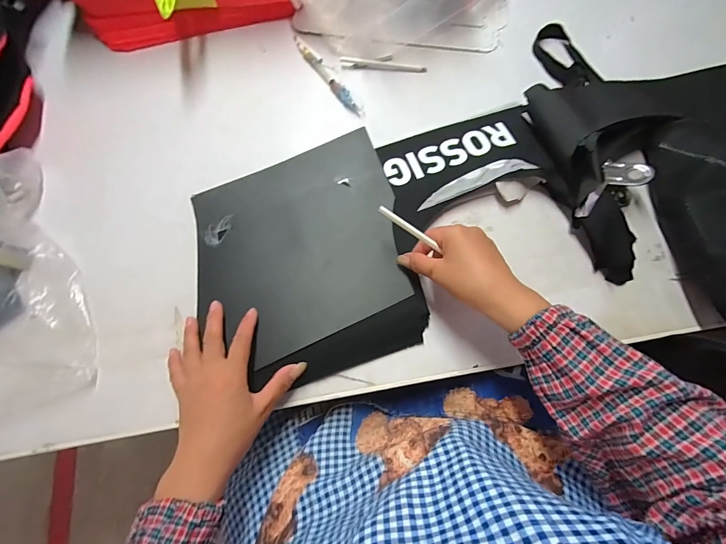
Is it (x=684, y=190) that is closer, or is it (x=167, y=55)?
(x=684, y=190)

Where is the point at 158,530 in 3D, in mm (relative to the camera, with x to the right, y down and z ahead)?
(-162, 205, 276)

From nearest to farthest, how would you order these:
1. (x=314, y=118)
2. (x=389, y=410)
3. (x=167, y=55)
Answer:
(x=389, y=410) → (x=314, y=118) → (x=167, y=55)

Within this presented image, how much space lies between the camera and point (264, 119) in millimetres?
520

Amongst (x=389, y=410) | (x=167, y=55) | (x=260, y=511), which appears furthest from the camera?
(x=167, y=55)

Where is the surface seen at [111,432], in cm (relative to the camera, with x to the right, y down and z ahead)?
(-27.7, 17.7, 38.5)

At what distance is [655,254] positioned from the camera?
1.431 feet

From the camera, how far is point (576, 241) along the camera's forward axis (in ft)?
1.444

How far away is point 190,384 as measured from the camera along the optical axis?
35.2 centimetres

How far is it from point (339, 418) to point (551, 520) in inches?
10.09

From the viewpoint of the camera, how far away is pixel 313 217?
0.451 m

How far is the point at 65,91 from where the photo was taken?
0.545m

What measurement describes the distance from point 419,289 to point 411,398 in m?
0.139

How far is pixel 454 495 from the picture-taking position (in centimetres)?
25.2

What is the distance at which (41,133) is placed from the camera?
51.7 centimetres

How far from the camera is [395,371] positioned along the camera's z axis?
1.297ft

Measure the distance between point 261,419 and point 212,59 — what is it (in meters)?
0.556

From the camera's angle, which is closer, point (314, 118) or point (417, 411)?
point (417, 411)

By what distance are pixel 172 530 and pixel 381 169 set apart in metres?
0.423

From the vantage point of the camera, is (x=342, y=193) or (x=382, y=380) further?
(x=342, y=193)

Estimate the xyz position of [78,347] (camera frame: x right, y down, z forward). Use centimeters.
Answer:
(-32.9, 8.7, 40.4)

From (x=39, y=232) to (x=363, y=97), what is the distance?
0.473m

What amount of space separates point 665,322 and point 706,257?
0.081m
